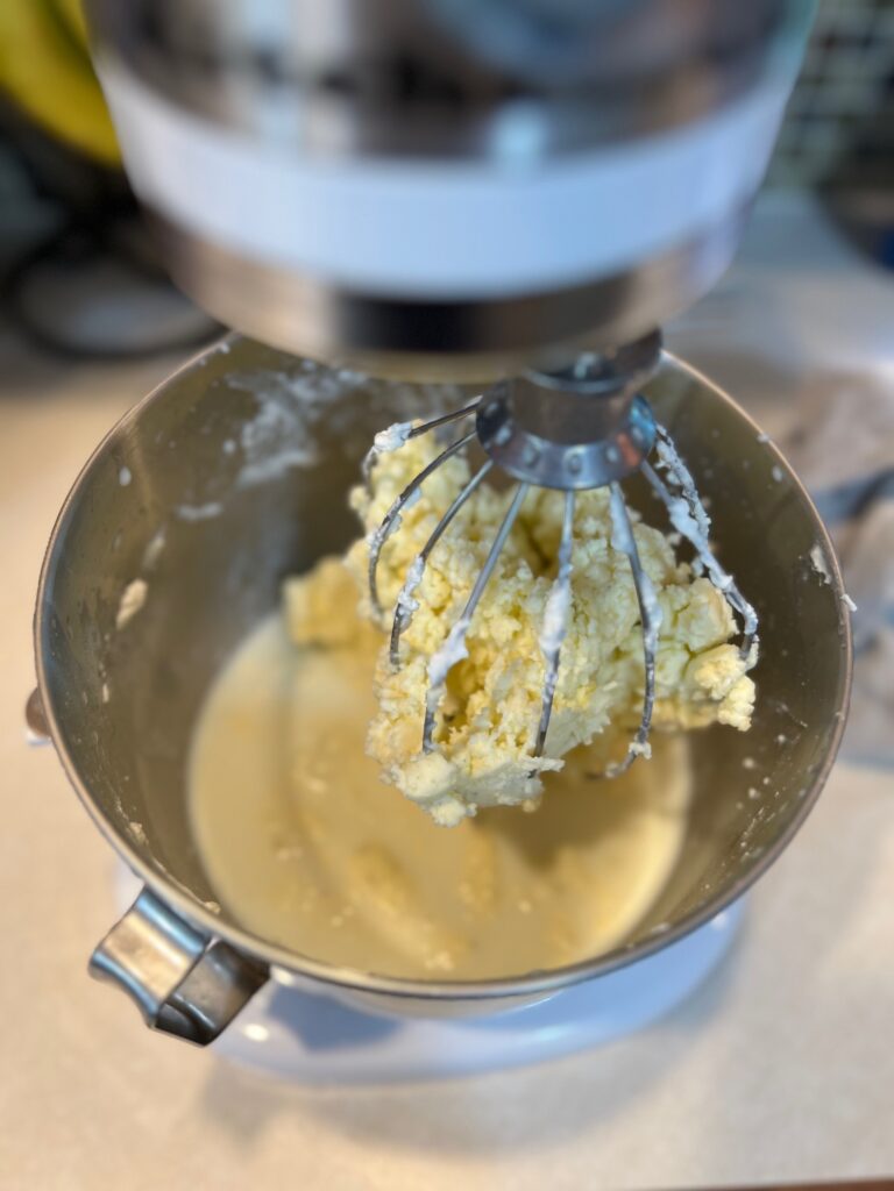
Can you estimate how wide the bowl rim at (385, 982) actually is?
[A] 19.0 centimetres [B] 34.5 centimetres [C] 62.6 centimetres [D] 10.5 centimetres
[A] 19.0 centimetres
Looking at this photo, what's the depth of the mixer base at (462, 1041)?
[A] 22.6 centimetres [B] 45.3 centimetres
[B] 45.3 centimetres
